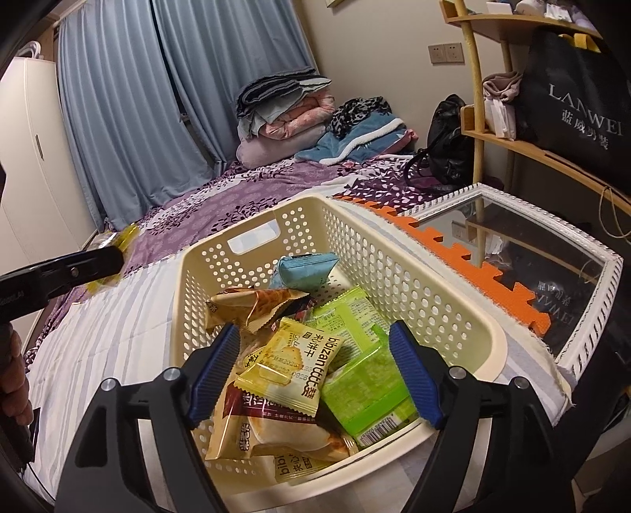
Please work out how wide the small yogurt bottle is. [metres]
Not visible
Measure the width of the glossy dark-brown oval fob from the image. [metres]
No glossy dark-brown oval fob in view
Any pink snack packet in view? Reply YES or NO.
NO
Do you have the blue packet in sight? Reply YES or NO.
YES
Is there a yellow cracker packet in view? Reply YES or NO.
YES
